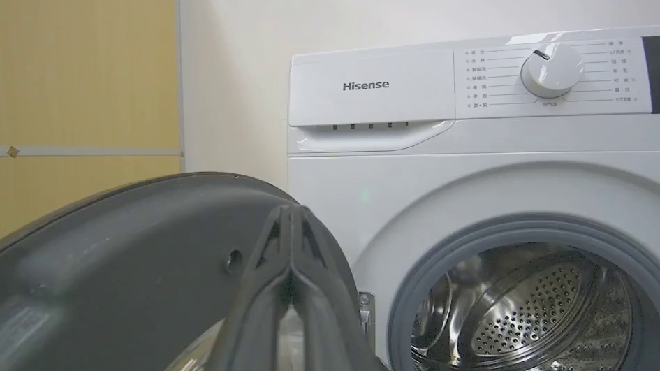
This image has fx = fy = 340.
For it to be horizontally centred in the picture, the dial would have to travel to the left.
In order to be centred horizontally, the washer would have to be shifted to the left.
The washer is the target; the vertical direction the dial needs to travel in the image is down.
